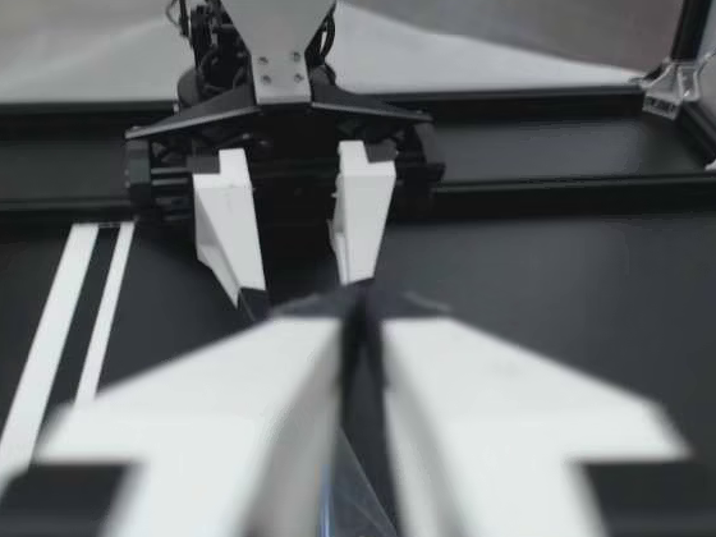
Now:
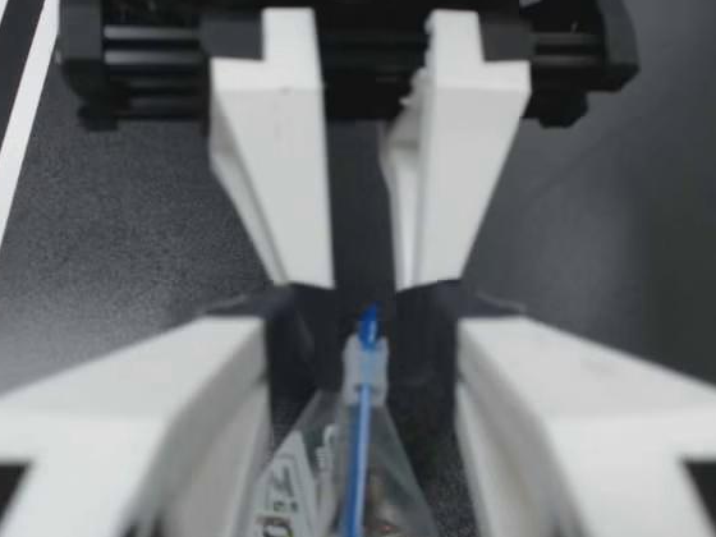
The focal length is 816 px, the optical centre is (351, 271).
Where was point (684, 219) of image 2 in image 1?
[585, 352]
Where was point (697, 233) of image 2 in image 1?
[596, 359]
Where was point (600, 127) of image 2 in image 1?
[513, 302]
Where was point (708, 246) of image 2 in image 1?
[606, 366]
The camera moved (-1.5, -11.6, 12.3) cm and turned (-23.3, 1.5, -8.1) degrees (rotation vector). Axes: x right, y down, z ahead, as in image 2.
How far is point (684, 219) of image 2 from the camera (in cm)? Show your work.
Same point in image 1: (585, 352)
Lens distortion: small
Without the rotation = (585, 352) rotated by (23.3, -1.5, 8.1) degrees = (580, 46)
Disparity in y = 46 − 219 = -173 px
Pixels from centre = 46 − 271 = -225 px
Depth = (focal length × move down − pixels from centre × move ahead) / disparity = (816 × (-11.6) − (-225) × 12.3) / (-173) = (-9465.6 − (-2767.5)) / (-173) = -6698.1 / (-173) = 38.7 cm
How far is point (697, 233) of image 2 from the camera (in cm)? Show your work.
Same point in image 1: (596, 359)
Lens distortion: small
Without the rotation = (596, 359) rotated by (23.3, -1.5, 8.1) degrees = (589, 55)
Disparity in y = 55 − 233 = -178 px
Pixels from centre = 55 − 271 = -216 px
Depth = (focal length × move down − pixels from centre × move ahead) / disparity = (816 × (-11.6) − (-216) × 12.3) / (-178) = (-9465.6 − (-2656.8)) / (-178) = -6808.8 / (-178) = 38.3 cm
